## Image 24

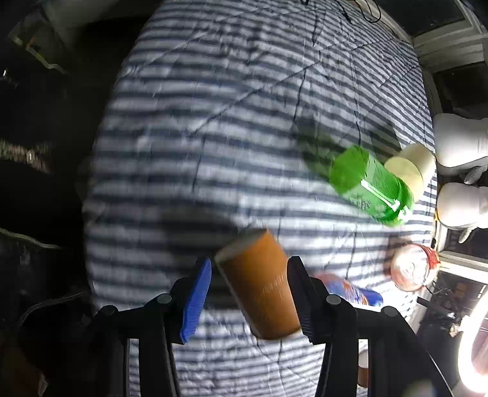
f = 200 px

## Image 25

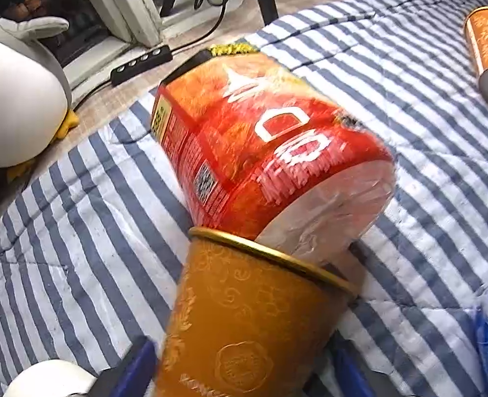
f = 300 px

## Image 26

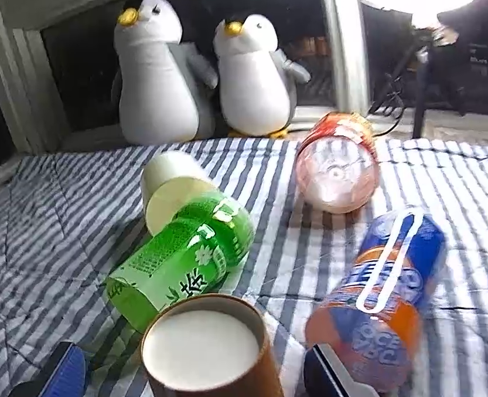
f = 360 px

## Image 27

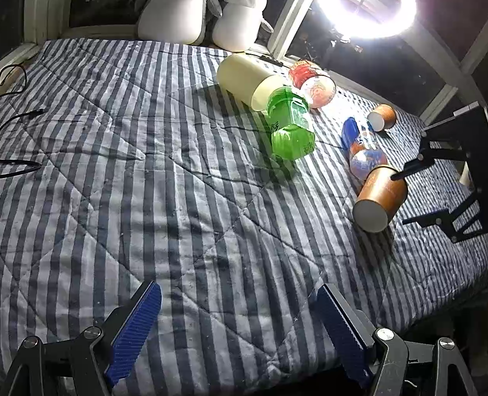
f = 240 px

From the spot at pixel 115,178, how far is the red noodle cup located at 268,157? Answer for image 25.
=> 154 mm
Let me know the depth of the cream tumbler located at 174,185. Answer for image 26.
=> 321 mm
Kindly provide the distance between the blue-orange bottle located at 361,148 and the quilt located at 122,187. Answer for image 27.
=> 349 mm
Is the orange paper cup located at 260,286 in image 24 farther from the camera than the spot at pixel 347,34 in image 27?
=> No
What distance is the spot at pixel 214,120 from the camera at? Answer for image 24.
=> 183 mm
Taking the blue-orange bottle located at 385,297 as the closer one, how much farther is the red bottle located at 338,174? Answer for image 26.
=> 174 mm
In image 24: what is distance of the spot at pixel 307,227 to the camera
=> 217 mm
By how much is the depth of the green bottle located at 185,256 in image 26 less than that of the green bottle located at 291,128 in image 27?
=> 48 mm
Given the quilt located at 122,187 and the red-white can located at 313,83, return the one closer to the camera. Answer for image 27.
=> The quilt
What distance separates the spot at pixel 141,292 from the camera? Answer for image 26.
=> 218 mm
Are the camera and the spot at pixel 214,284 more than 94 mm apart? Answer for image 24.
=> Yes
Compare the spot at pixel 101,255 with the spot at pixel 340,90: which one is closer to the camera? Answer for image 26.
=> The spot at pixel 101,255
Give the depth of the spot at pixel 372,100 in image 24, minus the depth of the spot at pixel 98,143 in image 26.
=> -539 mm
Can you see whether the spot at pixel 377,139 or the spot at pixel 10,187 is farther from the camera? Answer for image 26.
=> The spot at pixel 10,187
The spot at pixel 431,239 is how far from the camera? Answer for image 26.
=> 224 mm
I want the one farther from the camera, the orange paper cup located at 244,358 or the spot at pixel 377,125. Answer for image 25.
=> The spot at pixel 377,125
